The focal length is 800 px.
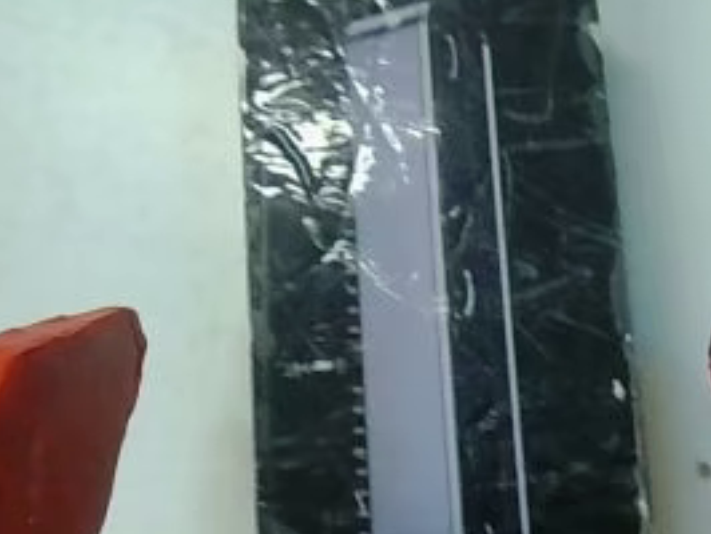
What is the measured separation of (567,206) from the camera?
0.115 metres

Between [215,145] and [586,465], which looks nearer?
[586,465]

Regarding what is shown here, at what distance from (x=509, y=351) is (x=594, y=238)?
0.020m

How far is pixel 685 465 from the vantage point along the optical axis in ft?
0.416

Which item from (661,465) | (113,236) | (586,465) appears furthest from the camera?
(113,236)

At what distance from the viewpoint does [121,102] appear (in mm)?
163

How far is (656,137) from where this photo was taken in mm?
144

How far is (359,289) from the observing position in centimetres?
11.8

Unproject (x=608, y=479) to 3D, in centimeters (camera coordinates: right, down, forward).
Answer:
(3.4, 2.8, 10.2)

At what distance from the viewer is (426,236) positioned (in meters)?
0.118

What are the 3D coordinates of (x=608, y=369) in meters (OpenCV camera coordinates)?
(0.034, 0.014, 0.107)

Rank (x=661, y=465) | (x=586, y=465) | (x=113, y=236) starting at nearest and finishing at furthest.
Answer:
(x=586, y=465)
(x=661, y=465)
(x=113, y=236)

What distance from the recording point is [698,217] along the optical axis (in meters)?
0.139

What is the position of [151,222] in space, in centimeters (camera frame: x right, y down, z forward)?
(-3.7, -0.8, 15.5)

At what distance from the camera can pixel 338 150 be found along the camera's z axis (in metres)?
0.126

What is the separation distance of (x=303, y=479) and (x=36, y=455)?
3.5 centimetres

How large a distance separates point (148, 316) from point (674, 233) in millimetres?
95

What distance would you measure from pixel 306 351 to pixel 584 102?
54 mm

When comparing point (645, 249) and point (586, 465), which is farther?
point (645, 249)

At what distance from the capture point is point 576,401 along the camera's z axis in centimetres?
10.6

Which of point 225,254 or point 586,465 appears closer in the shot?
point 586,465

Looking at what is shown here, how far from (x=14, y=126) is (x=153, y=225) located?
34 millimetres
